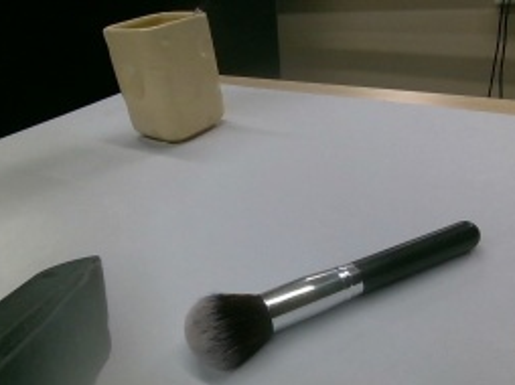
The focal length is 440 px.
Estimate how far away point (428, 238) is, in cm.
23.7
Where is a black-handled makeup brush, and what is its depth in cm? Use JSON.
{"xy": [234, 321], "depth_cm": 19.5}
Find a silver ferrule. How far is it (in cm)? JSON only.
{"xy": [311, 294], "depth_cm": 21.2}
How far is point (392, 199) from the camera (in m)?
0.302
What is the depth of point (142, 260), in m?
0.282
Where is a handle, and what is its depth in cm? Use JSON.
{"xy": [390, 266], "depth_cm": 22.5}
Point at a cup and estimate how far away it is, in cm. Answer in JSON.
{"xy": [159, 43], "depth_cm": 38.9}
